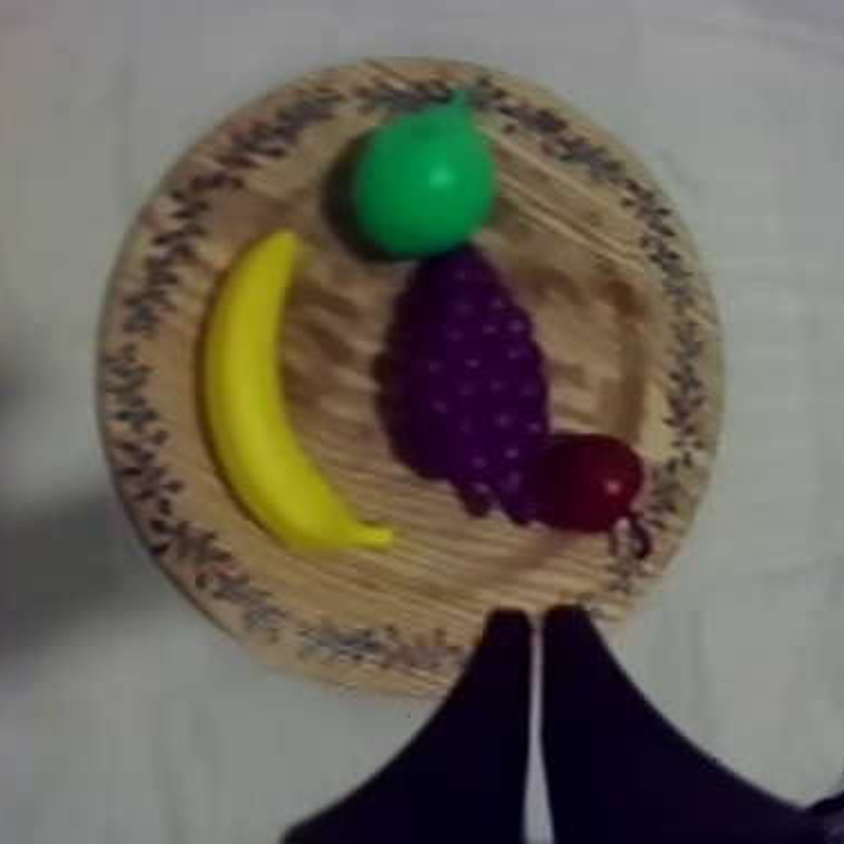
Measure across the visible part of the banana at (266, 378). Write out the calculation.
Actual size ≈ 13.3 cm
Edge pixels: (232, 271), (321, 548)
Size in the image = √((321 − 232)² + (548 − 271)²) = 291 px
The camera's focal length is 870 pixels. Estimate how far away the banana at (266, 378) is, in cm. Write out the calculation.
Distance from the camera = focal length × actual size / size in the image = 870 × 13.3 / 291 = 39.8 cm
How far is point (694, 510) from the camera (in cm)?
47.4
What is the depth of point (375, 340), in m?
0.425
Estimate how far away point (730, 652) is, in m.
0.495
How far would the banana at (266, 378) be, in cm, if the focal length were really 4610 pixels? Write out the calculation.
Distance from the camera = focal length × actual size / size in the image = 4610 × 13.3 / 291 = 210.7 cm
